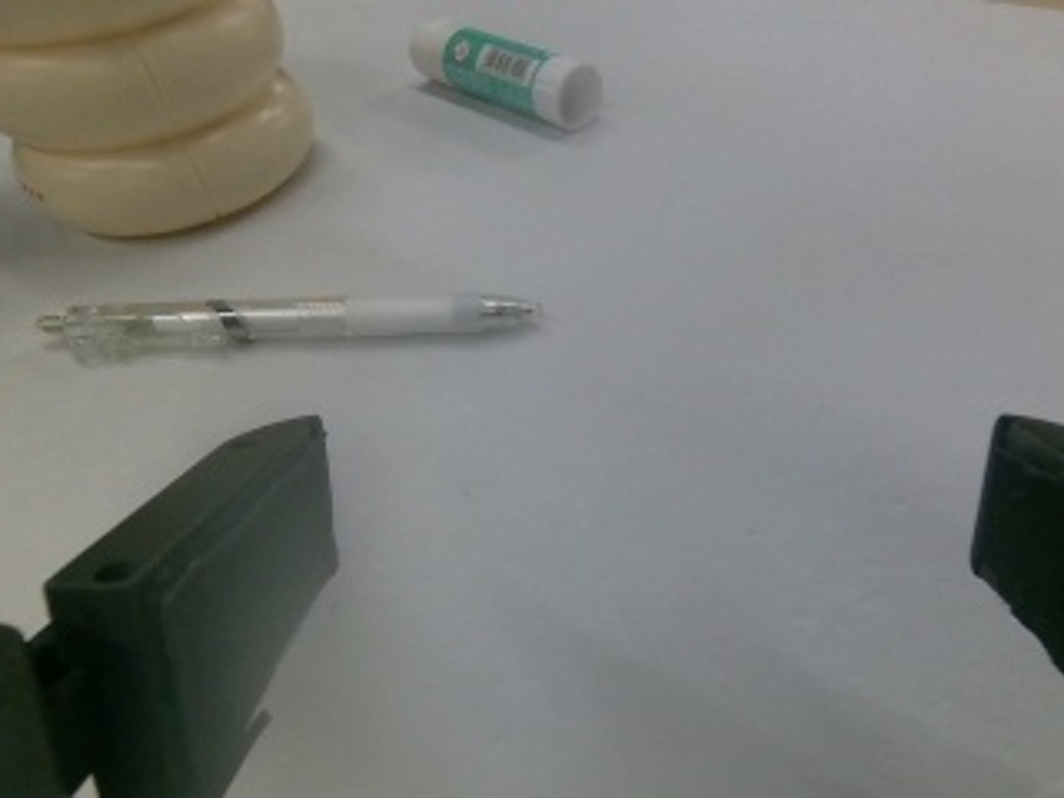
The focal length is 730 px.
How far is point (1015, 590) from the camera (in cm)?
8.6
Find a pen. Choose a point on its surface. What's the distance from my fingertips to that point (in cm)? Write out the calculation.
Where the fingertips would meet: pixel (644, 439), depth: about 11.2 cm
Pen: pixel (104, 330), depth: about 20.6 cm
Forward = object depth - fingertip depth = 20.6 - 11.2 = 9.4 cm
Right of the fingertips: about -14.7 cm
Down from the fingertips: about -2.6 cm
Total distance = sqrt(forward^2 + right^2 + down^2) = sqrt(9.4^2 + (-14.7)^2 + (-2.6)^2) = 17.6 cm
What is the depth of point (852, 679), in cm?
12.6
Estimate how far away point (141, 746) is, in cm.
6.1
